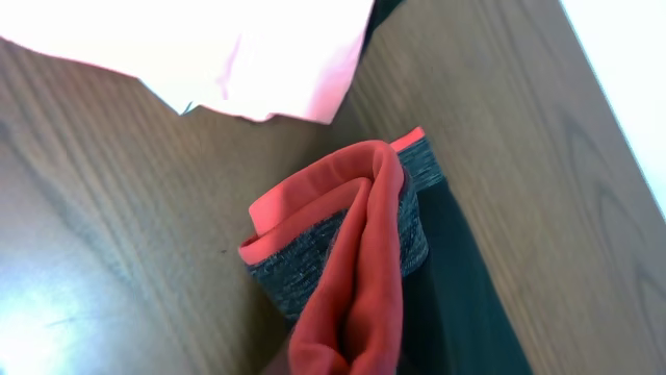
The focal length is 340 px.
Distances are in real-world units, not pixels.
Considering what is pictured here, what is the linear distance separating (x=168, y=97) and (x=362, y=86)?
5.62 inches

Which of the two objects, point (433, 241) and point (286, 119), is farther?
point (433, 241)

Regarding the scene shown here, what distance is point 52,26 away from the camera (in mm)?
154

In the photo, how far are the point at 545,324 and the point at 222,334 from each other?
0.979ft

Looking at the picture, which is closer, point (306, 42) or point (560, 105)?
point (306, 42)

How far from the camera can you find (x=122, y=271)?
18.8cm

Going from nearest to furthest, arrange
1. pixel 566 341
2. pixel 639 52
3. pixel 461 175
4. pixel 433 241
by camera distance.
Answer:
1. pixel 433 241
2. pixel 461 175
3. pixel 566 341
4. pixel 639 52

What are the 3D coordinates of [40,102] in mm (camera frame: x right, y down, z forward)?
(-162, -47, 183)

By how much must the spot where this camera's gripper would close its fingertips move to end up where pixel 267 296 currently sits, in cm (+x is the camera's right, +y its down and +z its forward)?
(-4.3, 3.6, 12.3)

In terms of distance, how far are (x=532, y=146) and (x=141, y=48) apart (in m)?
0.354

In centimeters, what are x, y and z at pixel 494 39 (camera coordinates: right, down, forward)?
(16.6, -15.5, 35.0)

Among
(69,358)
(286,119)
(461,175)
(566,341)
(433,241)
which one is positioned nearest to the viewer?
(69,358)

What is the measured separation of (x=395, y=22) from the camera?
0.972 feet

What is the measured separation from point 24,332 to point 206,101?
148 mm

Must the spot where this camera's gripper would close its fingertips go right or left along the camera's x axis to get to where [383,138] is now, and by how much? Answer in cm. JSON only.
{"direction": "right", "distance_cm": 3.9}

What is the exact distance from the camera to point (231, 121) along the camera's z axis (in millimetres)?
225

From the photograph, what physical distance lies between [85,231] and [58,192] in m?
0.025

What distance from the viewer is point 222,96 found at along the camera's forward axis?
0.604ft

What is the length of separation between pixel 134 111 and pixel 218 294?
121mm

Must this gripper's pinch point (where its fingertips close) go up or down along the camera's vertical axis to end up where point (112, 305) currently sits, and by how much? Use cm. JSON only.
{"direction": "down", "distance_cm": 3.1}

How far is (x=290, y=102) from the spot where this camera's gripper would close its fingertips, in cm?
13.5

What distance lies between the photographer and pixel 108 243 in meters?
0.187

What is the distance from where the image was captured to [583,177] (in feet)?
1.245

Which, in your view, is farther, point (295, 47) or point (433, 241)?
point (433, 241)

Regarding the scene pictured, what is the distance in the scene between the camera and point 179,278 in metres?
0.199

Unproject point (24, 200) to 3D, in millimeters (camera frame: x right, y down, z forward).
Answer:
(-163, 7, 174)

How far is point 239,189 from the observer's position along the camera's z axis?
0.221m
